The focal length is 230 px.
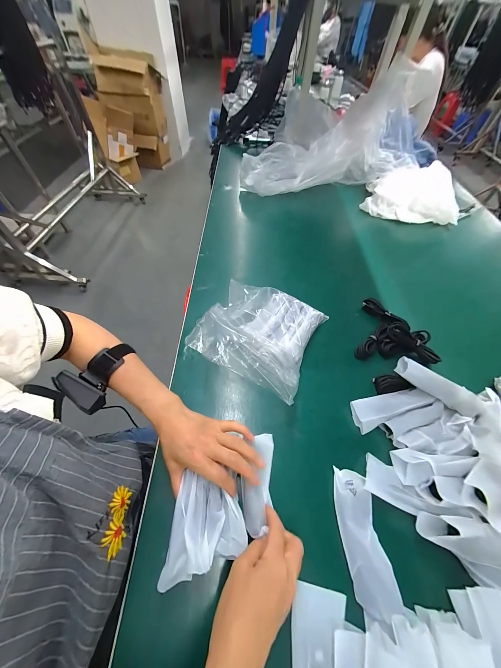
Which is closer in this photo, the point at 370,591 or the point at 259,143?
the point at 370,591

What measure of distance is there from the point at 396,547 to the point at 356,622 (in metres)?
0.130

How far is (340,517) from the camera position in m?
0.303

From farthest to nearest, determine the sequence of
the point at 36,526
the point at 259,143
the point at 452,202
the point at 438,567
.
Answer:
the point at 259,143 → the point at 452,202 → the point at 438,567 → the point at 36,526

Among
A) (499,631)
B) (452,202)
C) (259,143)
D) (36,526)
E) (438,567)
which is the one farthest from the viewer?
(259,143)

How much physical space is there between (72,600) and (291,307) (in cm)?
48.1

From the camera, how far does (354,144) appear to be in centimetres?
80.1

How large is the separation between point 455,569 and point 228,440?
0.340 m

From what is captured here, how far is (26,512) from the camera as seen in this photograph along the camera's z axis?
0.608ft

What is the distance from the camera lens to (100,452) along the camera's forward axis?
0.896 feet

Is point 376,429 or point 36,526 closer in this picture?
point 36,526

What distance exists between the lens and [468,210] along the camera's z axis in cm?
78.7

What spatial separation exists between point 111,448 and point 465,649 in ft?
1.338

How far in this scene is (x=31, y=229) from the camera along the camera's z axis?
153.1 centimetres

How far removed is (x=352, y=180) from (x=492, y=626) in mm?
1149

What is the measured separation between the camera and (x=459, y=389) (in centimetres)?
38.1

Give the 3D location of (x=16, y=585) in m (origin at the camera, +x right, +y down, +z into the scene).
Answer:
(-0.172, 0.185, 0.168)

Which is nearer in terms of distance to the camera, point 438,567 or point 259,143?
point 438,567

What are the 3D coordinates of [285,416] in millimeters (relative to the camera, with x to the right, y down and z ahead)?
(60, 143, 397)

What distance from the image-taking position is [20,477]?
188 mm

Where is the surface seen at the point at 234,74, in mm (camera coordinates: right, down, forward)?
(-102, -1689, 1484)

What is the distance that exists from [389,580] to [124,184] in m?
2.913

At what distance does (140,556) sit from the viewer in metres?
0.295
